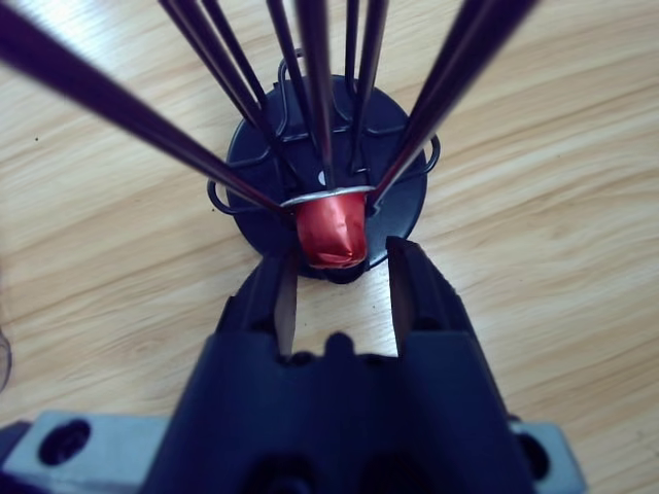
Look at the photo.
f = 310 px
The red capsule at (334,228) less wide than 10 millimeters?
No
